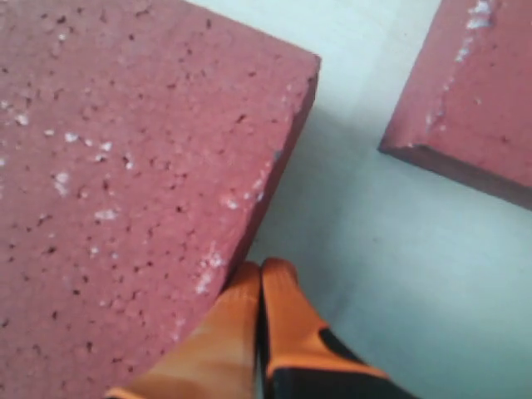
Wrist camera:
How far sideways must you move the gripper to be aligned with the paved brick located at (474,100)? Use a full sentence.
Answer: To be in line with the paved brick located at (474,100), the fingertips should slide 0.054 m right.
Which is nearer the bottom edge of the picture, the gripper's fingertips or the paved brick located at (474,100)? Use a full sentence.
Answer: The gripper's fingertips are closer to the bottom edge than the paved brick located at (474,100).
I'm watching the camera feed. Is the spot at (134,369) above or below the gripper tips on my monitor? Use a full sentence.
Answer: The spot at (134,369) appears below the gripper tips in the picture.
